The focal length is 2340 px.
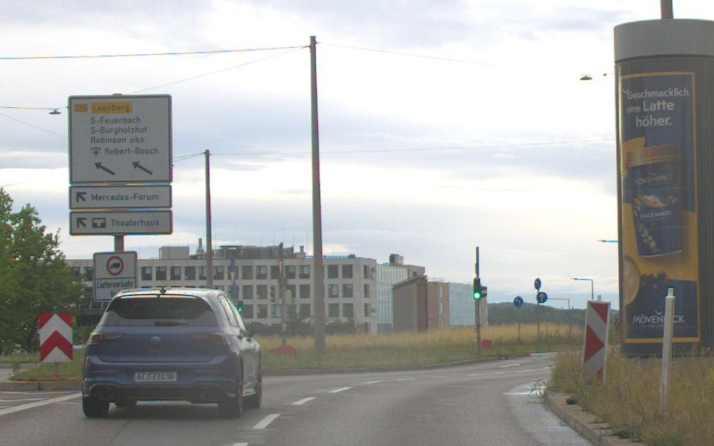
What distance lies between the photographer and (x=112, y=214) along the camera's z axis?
4796 cm

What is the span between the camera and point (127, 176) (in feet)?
157

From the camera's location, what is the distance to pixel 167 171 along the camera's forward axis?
48.0 meters

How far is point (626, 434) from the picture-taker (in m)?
22.1

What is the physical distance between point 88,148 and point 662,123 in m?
20.2

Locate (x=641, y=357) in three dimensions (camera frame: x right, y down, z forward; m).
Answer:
(3.19, 1.50, 26.14)

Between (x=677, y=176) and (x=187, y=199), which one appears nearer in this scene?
(x=677, y=176)

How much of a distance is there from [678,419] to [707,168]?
34.0 feet

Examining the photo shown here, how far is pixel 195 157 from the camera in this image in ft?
157

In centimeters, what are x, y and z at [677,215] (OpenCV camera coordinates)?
(408, -10, 2970)

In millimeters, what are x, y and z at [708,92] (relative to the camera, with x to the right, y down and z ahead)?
(4468, -1647, 29686)

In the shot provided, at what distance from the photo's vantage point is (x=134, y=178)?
158ft

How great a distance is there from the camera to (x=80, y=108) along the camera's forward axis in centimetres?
4807

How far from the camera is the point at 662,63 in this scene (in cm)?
2981

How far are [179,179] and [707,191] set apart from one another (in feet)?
65.7

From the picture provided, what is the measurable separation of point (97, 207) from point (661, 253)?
66.9ft

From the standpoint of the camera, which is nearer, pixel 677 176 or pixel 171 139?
pixel 677 176

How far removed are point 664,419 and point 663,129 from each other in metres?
9.67

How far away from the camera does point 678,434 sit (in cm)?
1921

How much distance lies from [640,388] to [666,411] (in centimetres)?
453
